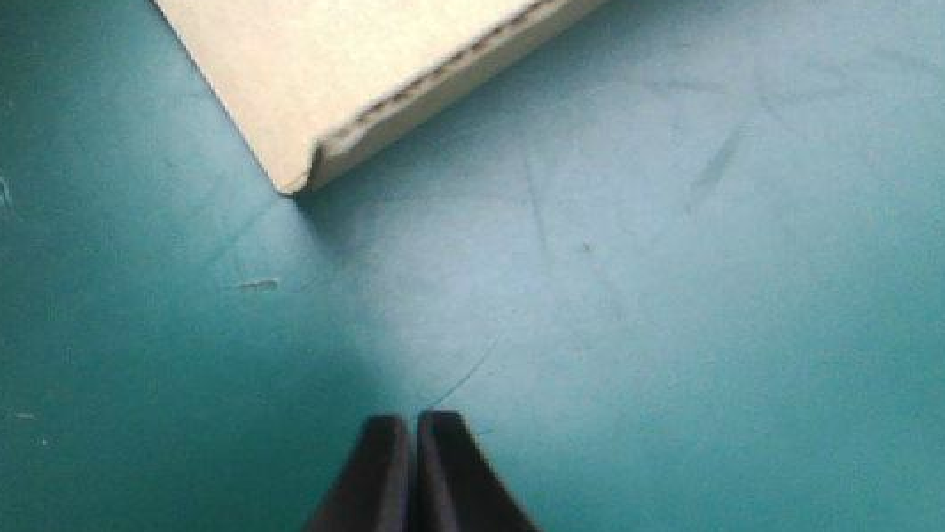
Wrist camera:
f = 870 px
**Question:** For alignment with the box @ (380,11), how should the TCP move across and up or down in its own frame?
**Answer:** left 0.2 in; up 2.1 in

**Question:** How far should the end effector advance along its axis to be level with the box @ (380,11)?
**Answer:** 3.2 in

